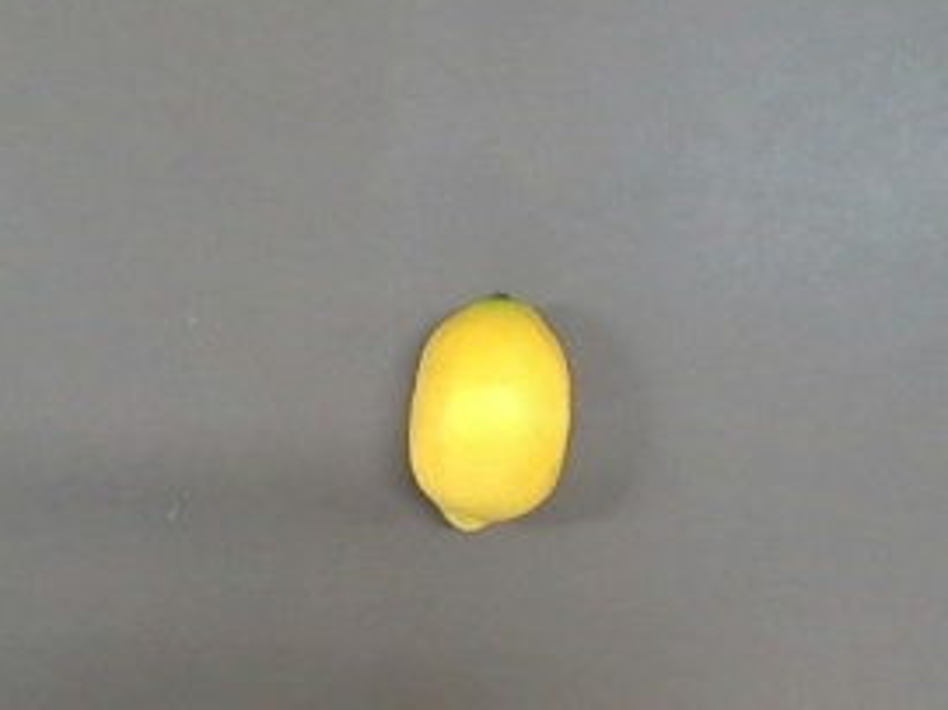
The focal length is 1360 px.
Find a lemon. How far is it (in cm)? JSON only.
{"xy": [491, 417], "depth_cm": 50.3}
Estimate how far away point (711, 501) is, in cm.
56.2
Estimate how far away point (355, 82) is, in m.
0.539
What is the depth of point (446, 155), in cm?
54.2
